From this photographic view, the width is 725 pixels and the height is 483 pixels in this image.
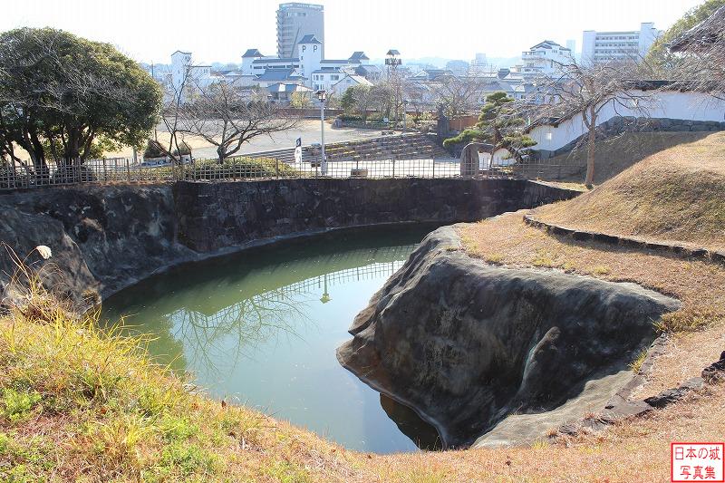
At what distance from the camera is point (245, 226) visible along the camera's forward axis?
25609 millimetres

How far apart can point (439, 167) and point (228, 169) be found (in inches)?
553

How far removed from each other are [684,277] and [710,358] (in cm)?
258

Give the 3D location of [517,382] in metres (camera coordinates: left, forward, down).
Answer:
(-2.68, 10.92, 2.45)

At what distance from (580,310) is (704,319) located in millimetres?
1844

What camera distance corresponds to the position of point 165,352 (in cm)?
1539

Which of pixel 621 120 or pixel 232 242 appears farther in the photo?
pixel 621 120

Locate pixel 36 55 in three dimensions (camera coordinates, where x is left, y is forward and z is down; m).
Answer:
(10.45, 20.17, -5.96)

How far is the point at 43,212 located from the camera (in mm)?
18906

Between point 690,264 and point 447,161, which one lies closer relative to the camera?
point 690,264

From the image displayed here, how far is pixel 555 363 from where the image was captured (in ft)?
33.2

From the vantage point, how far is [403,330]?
44.3 feet

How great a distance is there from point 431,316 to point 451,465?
19.7ft

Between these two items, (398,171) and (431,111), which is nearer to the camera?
(398,171)

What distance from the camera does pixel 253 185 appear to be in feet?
85.6

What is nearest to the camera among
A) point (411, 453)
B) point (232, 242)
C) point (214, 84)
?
point (411, 453)

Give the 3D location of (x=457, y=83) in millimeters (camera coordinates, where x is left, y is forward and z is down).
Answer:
(-9861, 65500, -16419)

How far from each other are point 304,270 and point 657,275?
13.8 metres

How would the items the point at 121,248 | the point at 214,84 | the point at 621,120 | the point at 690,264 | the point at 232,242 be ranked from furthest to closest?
the point at 214,84
the point at 621,120
the point at 232,242
the point at 121,248
the point at 690,264

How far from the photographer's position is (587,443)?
23.8 ft

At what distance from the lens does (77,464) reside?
5512mm

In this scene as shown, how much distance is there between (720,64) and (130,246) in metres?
17.9

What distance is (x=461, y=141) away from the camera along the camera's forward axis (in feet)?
128
